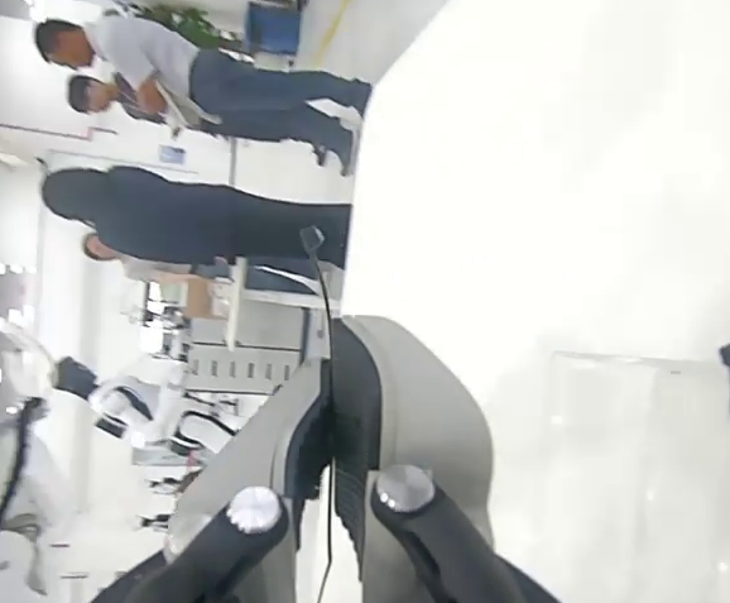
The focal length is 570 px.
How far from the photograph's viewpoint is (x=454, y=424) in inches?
3.64

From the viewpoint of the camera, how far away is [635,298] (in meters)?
0.220

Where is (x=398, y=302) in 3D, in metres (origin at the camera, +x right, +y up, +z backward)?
(0.024, -0.004, -0.458)

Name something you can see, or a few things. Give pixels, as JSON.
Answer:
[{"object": "thin black zip tie", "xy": [320, 264]}]

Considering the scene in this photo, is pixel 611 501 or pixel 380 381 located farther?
pixel 611 501

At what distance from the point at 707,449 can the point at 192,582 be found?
0.171 meters

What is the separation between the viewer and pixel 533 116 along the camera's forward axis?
30.9cm

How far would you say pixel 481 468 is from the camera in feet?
0.298

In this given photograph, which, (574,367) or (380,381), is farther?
(574,367)

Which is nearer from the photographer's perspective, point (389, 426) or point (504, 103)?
point (389, 426)

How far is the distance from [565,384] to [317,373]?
16.8 centimetres

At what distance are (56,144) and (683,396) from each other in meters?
6.300

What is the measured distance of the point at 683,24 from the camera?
223mm

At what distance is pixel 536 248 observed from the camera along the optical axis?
287mm

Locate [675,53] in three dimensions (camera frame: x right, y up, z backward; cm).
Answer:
(11.2, 8.8, -22.4)

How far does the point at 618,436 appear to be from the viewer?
0.217 meters

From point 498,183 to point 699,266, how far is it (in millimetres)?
151

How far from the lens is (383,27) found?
2.965 metres
